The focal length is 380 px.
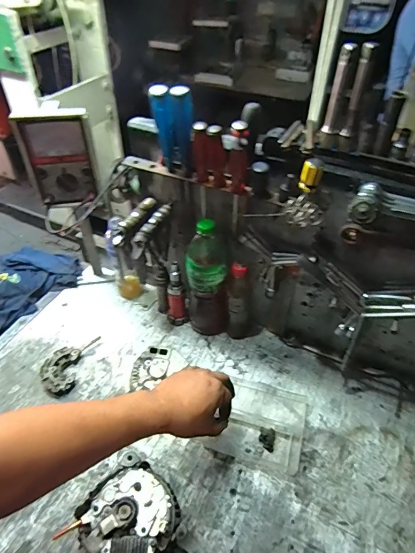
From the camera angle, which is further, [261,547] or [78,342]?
[78,342]

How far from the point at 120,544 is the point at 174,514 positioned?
0.069m

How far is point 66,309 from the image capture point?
862 mm

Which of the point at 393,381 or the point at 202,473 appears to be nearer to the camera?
the point at 202,473

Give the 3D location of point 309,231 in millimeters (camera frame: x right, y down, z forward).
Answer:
(166, -73, 610)

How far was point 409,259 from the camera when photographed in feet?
1.810

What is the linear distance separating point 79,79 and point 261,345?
915 millimetres

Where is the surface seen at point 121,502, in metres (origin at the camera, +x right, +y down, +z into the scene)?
(-0.101, 0.265, 0.438)

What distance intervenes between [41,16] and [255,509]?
1.300 metres

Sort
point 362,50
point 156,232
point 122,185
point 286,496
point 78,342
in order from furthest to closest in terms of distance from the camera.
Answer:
1. point 122,185
2. point 78,342
3. point 156,232
4. point 286,496
5. point 362,50

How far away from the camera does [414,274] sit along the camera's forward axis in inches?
22.13

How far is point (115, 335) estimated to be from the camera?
2.640ft

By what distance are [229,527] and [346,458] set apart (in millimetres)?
222

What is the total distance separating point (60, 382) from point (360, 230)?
1.936ft

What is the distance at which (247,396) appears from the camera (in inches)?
27.68

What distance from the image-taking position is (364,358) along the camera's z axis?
72.3 centimetres

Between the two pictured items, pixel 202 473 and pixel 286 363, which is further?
pixel 286 363

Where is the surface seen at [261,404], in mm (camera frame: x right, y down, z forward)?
(100, 236, 692)

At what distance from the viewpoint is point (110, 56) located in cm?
117.0

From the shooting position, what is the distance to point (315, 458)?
0.625 meters

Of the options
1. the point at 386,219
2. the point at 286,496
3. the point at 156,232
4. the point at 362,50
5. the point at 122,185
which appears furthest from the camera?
the point at 122,185

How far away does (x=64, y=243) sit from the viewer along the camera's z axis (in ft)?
3.593

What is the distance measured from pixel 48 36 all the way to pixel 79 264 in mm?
704
